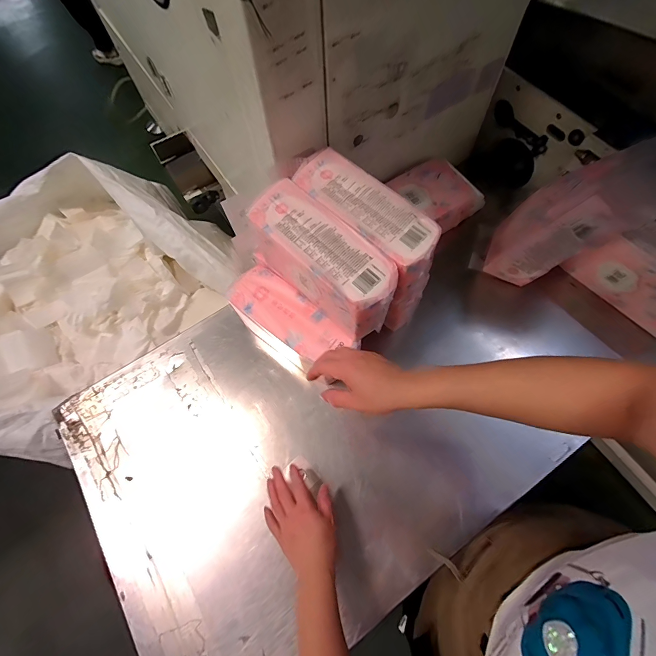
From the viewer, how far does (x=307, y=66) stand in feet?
1.499

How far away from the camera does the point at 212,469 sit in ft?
2.055

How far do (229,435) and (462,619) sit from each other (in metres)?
0.438

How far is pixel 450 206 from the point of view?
71.5 cm

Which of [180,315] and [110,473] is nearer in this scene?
[110,473]

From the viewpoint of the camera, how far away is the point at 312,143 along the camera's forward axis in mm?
549

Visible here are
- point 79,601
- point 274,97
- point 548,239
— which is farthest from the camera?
point 79,601

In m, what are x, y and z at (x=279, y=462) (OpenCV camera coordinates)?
(-0.086, 0.236, 0.619)

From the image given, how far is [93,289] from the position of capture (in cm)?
121.0

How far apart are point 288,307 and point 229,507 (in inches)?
13.98

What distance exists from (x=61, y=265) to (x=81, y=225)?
0.532 ft

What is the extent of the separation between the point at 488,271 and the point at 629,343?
0.294m

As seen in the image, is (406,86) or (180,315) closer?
(406,86)

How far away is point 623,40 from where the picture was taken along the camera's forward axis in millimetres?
646

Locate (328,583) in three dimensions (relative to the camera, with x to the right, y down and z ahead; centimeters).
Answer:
(0.1, 30.6, 42.2)

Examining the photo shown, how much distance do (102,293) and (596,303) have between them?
4.486 feet

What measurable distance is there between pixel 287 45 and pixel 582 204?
47.3 centimetres

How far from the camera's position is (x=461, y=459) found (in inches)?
28.60

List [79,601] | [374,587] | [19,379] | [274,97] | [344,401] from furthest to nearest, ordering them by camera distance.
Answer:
[79,601] > [19,379] > [374,587] > [274,97] > [344,401]

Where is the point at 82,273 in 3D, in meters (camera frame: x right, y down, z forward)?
(-0.875, -0.195, 1.252)

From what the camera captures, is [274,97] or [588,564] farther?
[274,97]

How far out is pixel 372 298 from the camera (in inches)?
17.94

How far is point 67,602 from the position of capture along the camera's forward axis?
1.355m
